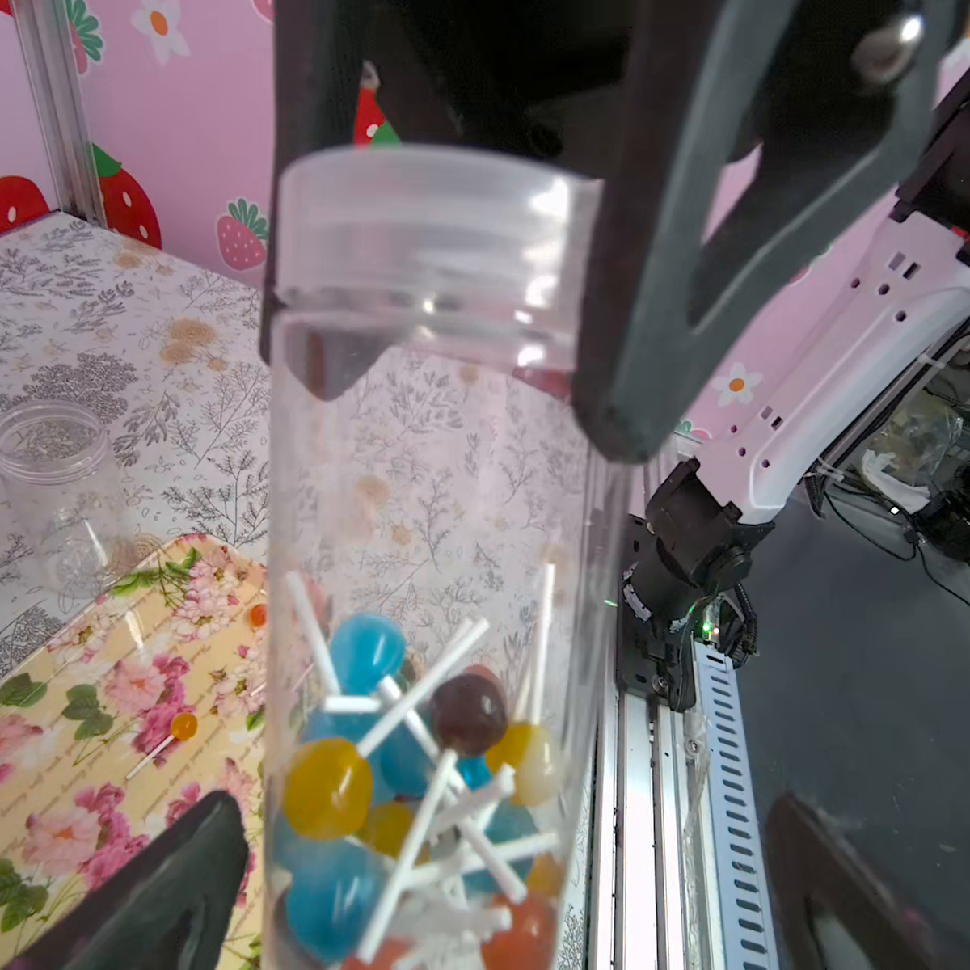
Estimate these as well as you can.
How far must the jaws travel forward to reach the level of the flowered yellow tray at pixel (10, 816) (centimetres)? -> 12.0 centimeters
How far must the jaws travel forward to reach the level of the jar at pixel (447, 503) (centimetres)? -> 0.5 centimeters
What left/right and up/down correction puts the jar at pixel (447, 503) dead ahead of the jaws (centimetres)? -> 0.9 centimeters to the left, 5.4 centimeters up
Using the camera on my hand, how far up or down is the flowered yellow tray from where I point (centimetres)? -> 17.6 centimeters down
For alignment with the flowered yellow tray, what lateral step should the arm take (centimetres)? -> 26.2 centimeters to the left
